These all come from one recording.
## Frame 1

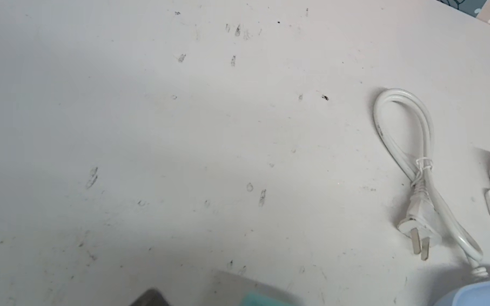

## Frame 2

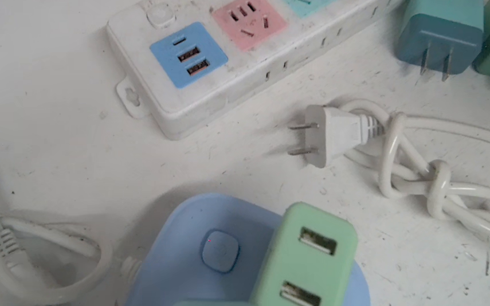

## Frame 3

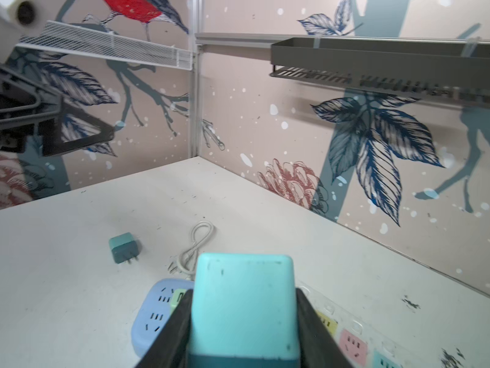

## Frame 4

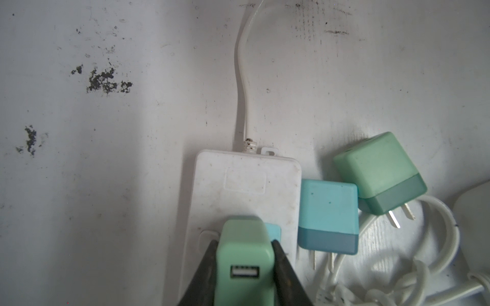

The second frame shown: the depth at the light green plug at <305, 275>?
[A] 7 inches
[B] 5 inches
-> [B]
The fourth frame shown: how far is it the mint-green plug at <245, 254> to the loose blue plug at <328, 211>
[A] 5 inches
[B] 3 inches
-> [B]
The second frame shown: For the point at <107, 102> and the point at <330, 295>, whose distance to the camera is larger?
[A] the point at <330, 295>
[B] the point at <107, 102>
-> [B]
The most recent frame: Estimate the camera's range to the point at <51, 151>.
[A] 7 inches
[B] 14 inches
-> [A]
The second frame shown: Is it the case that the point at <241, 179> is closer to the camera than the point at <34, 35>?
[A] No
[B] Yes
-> [B]
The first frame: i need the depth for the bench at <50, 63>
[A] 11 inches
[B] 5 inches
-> [A]
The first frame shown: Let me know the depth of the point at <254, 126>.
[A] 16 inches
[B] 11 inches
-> [B]
